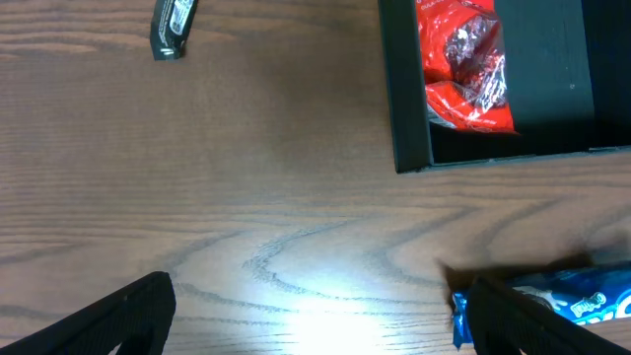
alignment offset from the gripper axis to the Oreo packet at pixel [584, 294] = 22.0 centimeters to the right, 12.8 centimeters down
